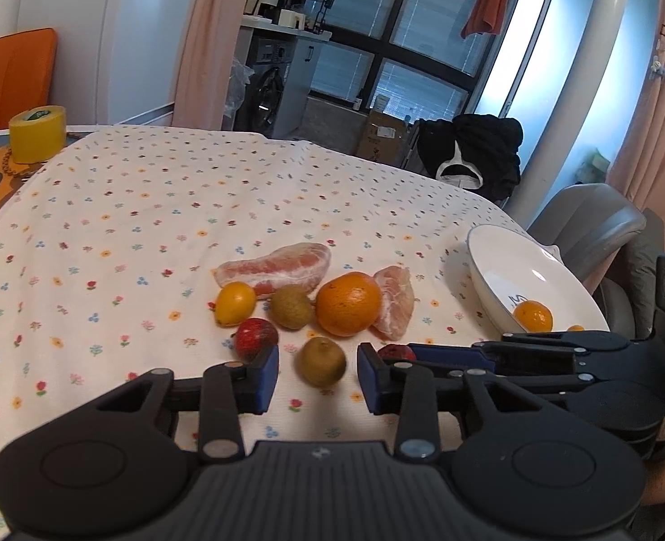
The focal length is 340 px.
Where along the depth axis is the point at (x=84, y=373), counting from the camera?
A. 13.6cm B. 8.9cm
A
Tell me how far it is between the point at (x=200, y=17) and the point at (x=387, y=98).
A. 128.4cm B. 202.0cm
B
Which is further off, the point at (x=54, y=154) or the point at (x=536, y=235)?
A. the point at (x=54, y=154) B. the point at (x=536, y=235)
B
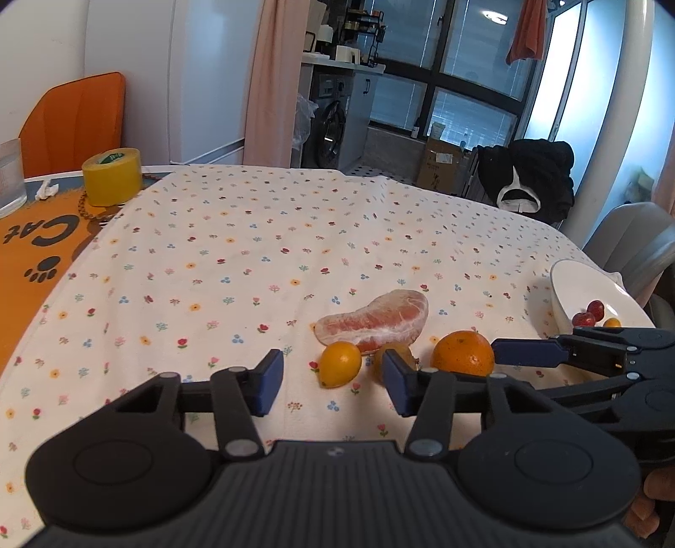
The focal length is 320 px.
Where along the depth axis is the point at (x=430, y=303), counting from the camera?
A. 25.0cm B. 12.1cm
A
Tell me how far it is between the point at (x=232, y=169) and the point at (x=416, y=37).
A. 261.6cm B. 374.3cm C. 182.8cm
A
Which is further off, the point at (x=416, y=37) or the point at (x=112, y=73)?
A. the point at (x=416, y=37) B. the point at (x=112, y=73)
A
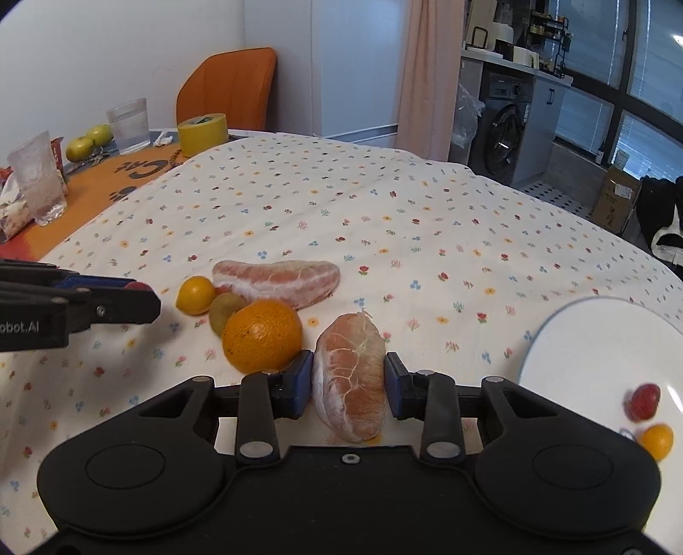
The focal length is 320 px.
Where along the depth axis is the point at (x=543, y=346), counting from the camera?
A. 20.1cm B. 14.1cm C. 9.8cm
B
Tell me how far it is between the point at (x=174, y=465) and the point at (x=543, y=346).
A. 16.3cm B. 29.7cm C. 4.9cm D. 8.9cm
A
Which is further off, the point at (x=468, y=373) or the point at (x=264, y=396)?
A. the point at (x=264, y=396) B. the point at (x=468, y=373)
B
